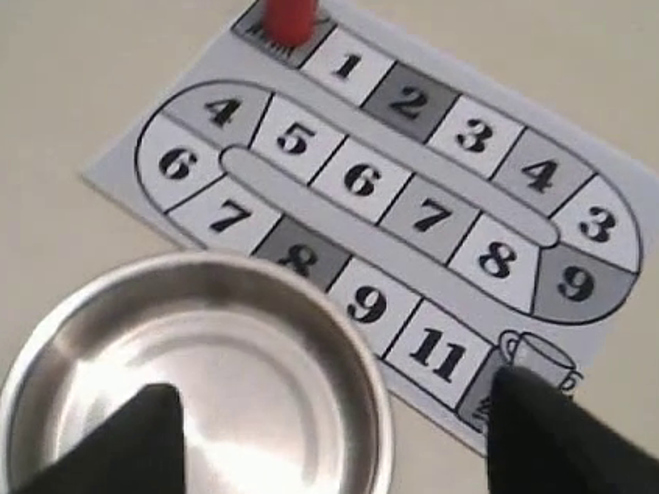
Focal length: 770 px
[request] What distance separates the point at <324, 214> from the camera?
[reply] 44.9 cm
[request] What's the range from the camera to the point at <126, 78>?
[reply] 47.2 cm
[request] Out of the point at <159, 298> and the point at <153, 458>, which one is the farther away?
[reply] The point at <159, 298>
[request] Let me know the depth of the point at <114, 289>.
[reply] 38.3 cm
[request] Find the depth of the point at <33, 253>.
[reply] 41.8 cm
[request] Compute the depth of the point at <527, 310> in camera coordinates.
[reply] 43.9 cm
